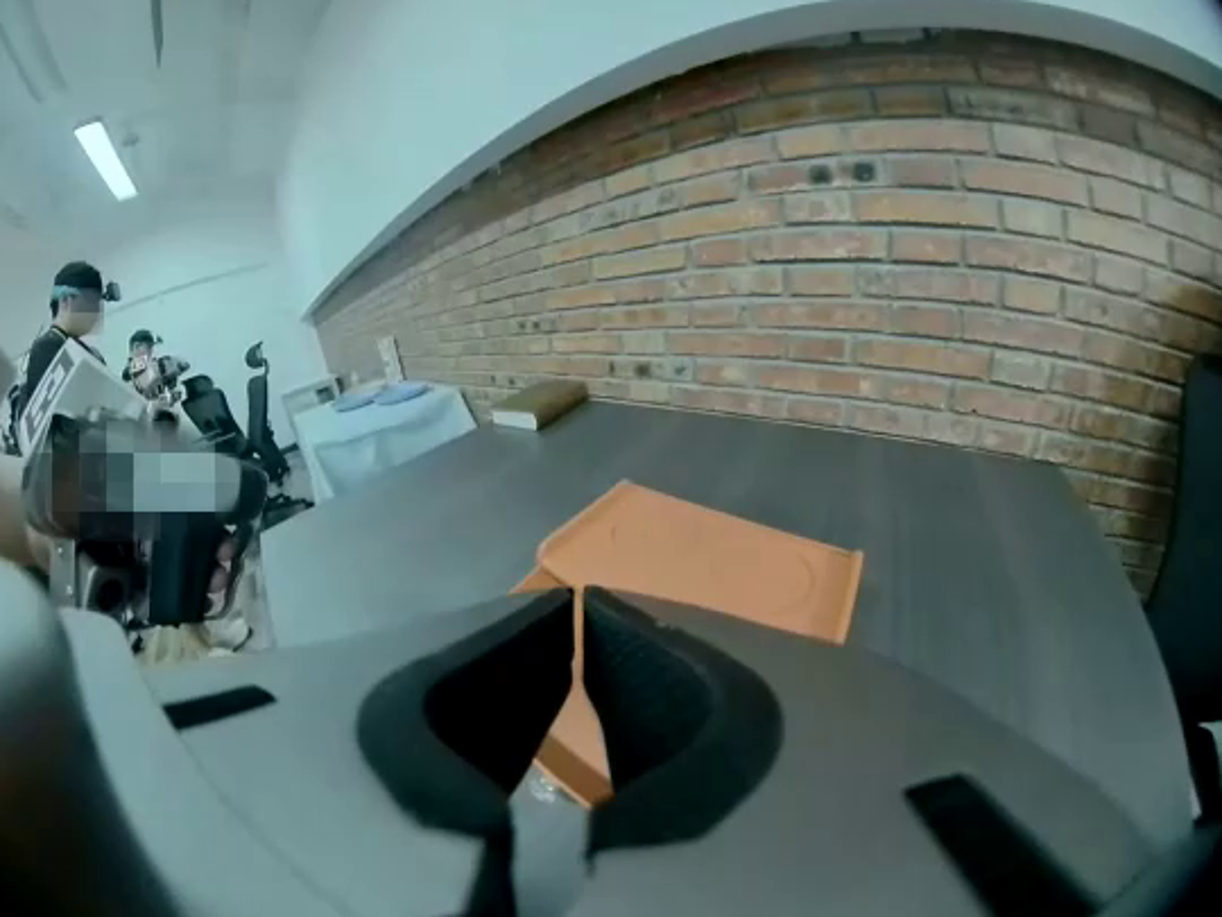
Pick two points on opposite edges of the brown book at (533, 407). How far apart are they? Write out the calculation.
Physical size ≈ 23.4 cm
Edges: (499, 424), (582, 383)
Apparent size = √((582 - 499)² + (424 - 383)²) = 93 px
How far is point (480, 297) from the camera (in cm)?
102.9
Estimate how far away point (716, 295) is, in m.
0.590
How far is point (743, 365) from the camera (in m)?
0.606
